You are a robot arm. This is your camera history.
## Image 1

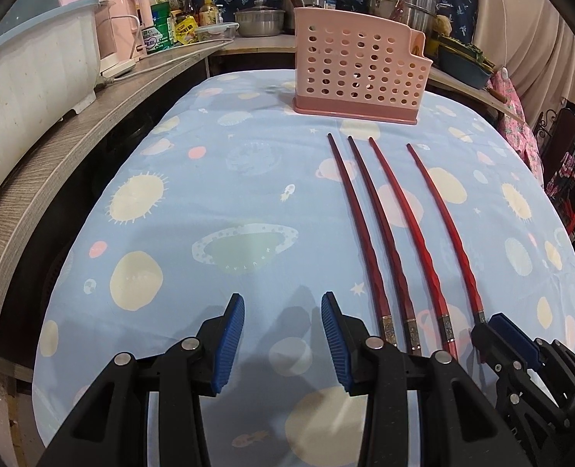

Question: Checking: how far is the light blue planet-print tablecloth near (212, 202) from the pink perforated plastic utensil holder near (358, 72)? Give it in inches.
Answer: Roughly 9.2 in

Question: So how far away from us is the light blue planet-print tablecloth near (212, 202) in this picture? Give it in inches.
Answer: Roughly 7.4 in

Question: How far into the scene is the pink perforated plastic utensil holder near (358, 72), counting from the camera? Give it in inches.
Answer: Roughly 9.2 in

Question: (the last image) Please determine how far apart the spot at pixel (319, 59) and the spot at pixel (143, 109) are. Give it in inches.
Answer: Roughly 15.8 in

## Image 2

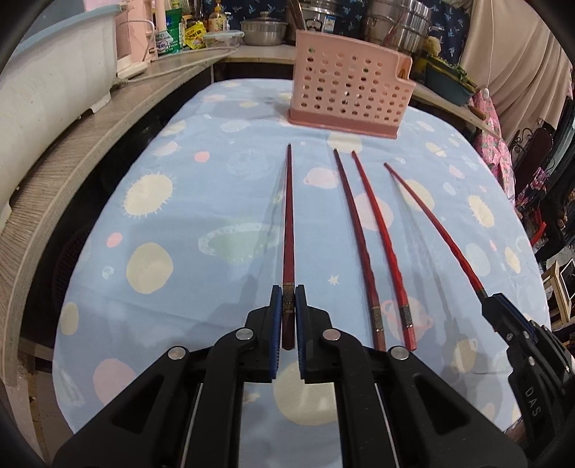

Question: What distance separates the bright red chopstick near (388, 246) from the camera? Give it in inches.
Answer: Roughly 7.5 in

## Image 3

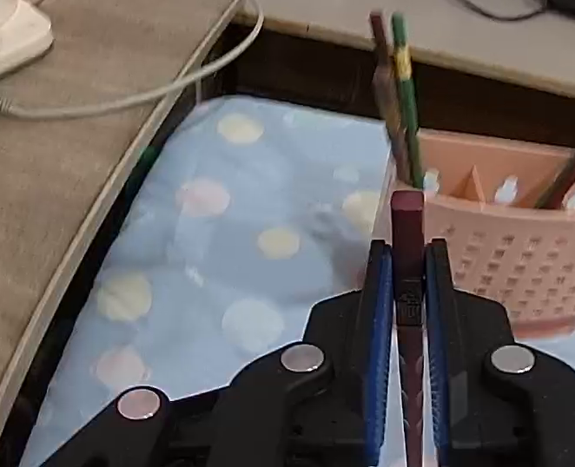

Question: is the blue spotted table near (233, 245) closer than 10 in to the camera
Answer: Nope

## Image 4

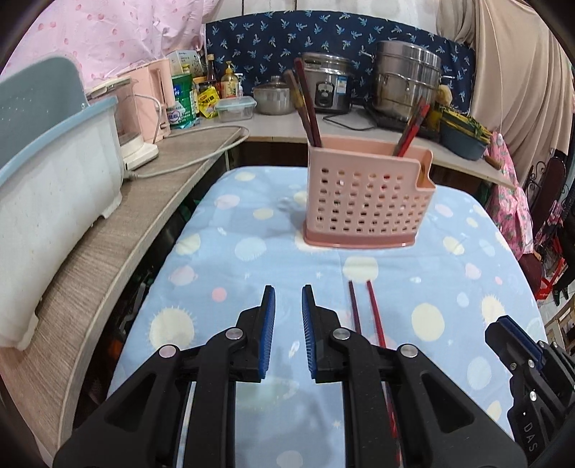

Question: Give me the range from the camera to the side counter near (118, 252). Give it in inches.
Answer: Roughly 8.8 in

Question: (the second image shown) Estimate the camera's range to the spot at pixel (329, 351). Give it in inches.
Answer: Roughly 2.9 in

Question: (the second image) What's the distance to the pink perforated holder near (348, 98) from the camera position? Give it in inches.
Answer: Roughly 10.3 in

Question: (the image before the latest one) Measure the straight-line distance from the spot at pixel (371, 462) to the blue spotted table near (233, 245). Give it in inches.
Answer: Roughly 14.8 in

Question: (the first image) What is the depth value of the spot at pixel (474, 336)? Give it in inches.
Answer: Roughly 4.7 in

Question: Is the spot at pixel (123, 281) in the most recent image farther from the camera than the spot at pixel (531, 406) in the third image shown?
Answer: Yep

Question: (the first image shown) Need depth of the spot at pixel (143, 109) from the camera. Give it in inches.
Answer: Roughly 15.8 in

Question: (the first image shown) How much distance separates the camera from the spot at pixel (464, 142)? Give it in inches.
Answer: Roughly 10.8 in

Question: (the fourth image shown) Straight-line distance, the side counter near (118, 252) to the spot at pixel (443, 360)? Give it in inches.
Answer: Roughly 16.7 in

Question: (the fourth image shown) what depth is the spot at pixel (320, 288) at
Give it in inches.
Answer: Roughly 10.6 in

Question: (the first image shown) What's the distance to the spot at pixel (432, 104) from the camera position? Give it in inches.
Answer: Roughly 14.2 in

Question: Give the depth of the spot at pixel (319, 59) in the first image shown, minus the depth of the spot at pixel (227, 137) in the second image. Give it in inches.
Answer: -1.7 in

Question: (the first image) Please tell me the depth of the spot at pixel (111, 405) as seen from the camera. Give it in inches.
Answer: Roughly 1.6 in

